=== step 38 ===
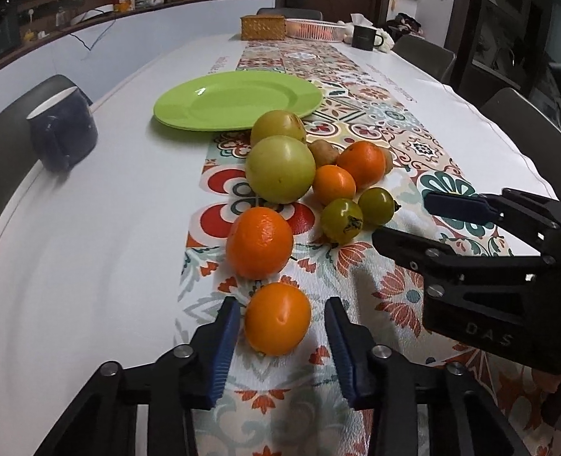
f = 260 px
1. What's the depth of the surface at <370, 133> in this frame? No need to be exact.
Maybe 0.28 metres.
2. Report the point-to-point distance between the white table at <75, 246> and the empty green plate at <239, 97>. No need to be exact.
0.28 metres
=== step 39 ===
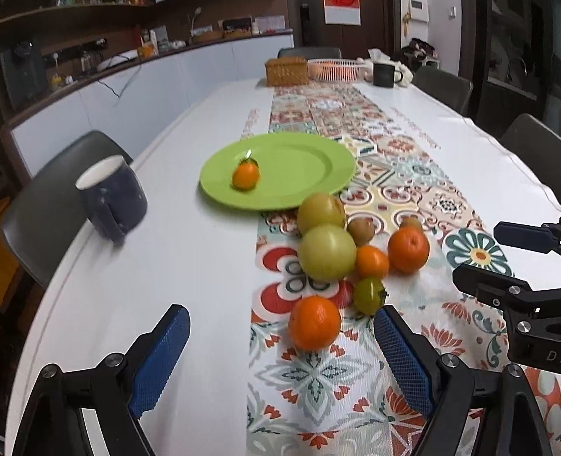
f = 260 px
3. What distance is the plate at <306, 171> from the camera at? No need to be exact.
Roughly 0.36 metres from the viewpoint.
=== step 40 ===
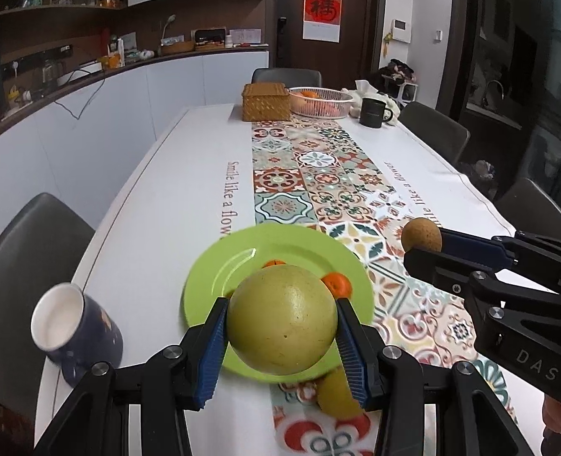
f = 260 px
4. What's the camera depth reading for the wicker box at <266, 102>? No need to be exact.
Roughly 0.77 metres from the viewpoint.
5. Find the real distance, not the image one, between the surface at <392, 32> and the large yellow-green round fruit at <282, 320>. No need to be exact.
About 2.52 metres.
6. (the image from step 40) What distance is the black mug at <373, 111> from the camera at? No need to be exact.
The camera is 0.80 metres from the black mug at <373, 111>.
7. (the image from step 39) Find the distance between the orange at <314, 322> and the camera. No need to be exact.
That's 0.16 metres.
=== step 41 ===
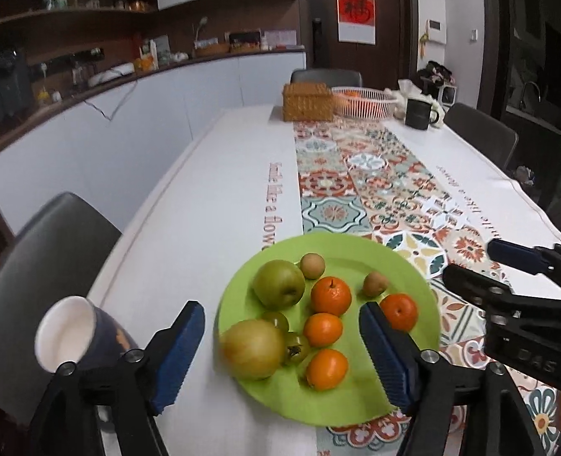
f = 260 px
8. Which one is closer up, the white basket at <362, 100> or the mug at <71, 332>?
It's the mug.
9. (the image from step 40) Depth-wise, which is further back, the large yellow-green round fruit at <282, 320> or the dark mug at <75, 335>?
The dark mug sits farther back.
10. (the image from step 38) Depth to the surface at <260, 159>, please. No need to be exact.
0.17 metres, roughly.
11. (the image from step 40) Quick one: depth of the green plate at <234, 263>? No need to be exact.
It's 0.33 metres away.
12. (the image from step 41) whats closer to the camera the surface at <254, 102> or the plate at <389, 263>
The plate at <389, 263> is in front.
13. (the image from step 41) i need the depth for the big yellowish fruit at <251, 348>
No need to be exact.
Maybe 0.18 metres.
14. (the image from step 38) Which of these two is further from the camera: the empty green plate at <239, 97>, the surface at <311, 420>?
The empty green plate at <239, 97> lies farther out.
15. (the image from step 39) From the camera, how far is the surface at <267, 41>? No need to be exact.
I'd say 1.58 metres.
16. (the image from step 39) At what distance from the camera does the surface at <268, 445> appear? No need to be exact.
0.13 metres.
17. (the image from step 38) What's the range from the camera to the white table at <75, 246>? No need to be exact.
The white table at <75, 246> sits about 0.16 metres away.
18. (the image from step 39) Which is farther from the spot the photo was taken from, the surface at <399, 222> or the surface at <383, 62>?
The surface at <383, 62> is deeper.
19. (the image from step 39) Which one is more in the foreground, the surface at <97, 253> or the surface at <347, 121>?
Going with the surface at <97, 253>.
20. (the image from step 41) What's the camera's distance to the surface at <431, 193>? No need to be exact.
Its depth is about 0.42 metres.
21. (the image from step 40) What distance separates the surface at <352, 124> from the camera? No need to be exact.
Maybe 0.84 metres.
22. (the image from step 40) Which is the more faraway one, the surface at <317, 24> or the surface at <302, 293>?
Looks like the surface at <317, 24>.
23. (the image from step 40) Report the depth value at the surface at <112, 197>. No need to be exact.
Depth: 1.17 metres.
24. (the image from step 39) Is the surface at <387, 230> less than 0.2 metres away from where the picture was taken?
No
